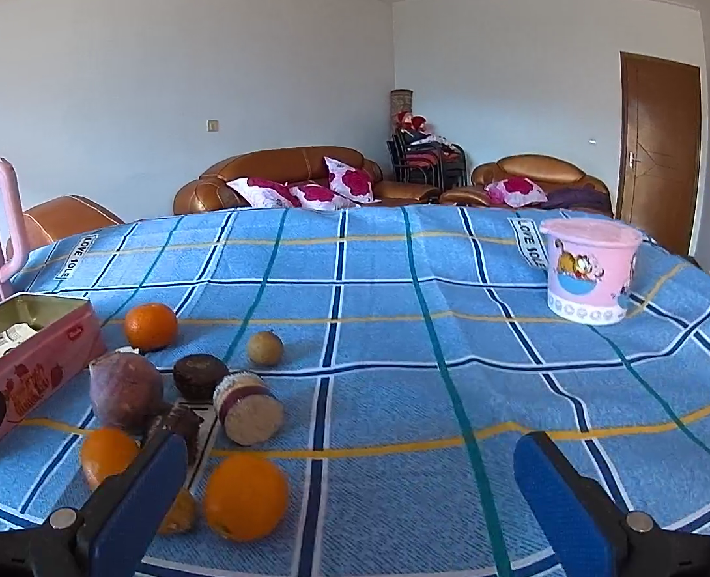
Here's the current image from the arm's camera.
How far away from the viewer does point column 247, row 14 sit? Approx. 260.4 centimetres.
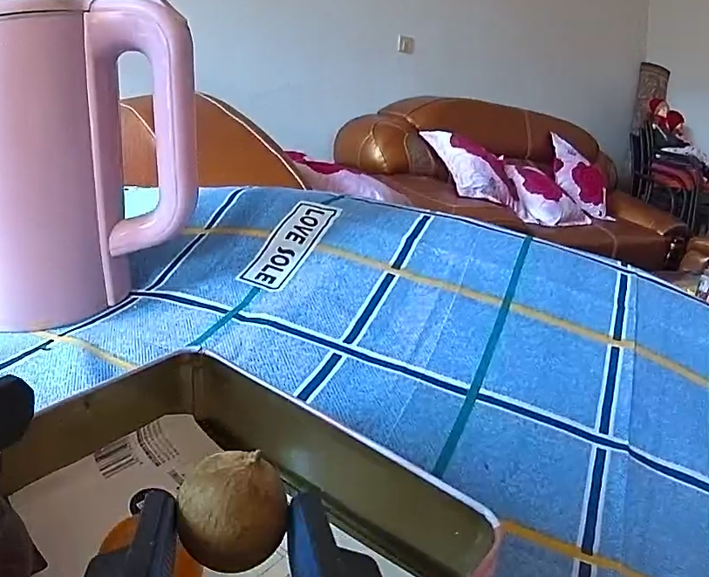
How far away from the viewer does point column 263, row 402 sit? Approx. 20.3 centimetres.
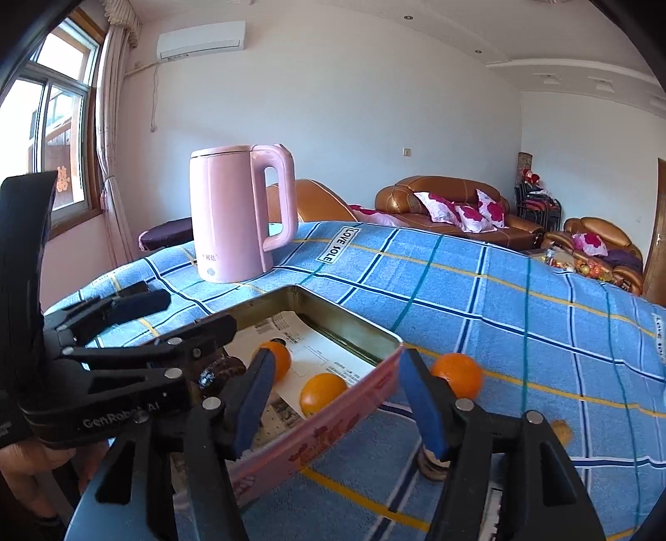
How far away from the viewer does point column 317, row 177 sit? Approx. 222.4 centimetres.
